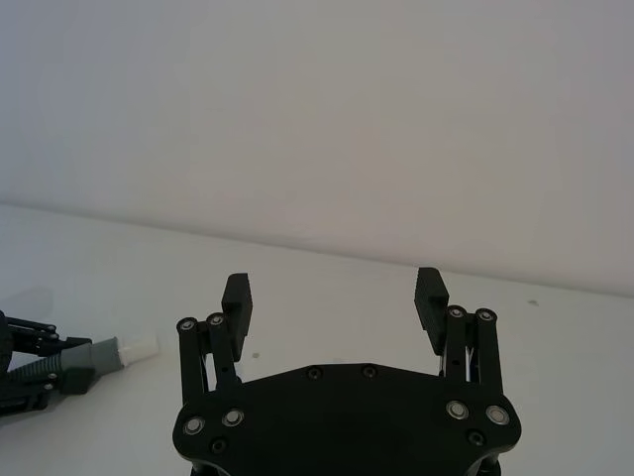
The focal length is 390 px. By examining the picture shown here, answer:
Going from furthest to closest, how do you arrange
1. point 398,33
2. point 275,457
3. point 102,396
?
point 398,33
point 102,396
point 275,457

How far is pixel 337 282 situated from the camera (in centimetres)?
37.7

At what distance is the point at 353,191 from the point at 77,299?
0.274 metres

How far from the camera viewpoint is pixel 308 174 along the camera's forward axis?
0.396 m

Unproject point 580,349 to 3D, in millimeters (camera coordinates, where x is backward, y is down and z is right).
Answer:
(-320, 93, 217)

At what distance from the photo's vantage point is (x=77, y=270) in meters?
0.376

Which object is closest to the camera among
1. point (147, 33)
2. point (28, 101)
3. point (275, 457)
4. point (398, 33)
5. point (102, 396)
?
point (275, 457)

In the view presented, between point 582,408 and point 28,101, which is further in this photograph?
point 28,101

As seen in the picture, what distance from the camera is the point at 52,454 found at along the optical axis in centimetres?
23.4

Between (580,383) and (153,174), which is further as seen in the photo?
(153,174)

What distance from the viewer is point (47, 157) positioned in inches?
17.94

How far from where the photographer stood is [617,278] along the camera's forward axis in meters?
0.380

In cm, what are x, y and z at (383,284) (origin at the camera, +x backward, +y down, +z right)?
(-37.7, 4.5, 6.3)

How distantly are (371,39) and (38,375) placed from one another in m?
0.349

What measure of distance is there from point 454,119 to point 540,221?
0.433ft

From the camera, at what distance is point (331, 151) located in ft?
1.242

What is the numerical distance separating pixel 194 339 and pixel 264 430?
0.052 m

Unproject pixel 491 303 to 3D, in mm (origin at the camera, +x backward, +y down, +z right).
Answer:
(-361, 62, 161)

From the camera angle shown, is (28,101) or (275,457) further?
(28,101)

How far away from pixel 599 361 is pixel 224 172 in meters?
0.384

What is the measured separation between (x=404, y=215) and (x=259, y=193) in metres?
0.155

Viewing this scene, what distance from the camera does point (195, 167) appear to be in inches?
16.58

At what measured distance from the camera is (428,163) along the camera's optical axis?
1.193ft
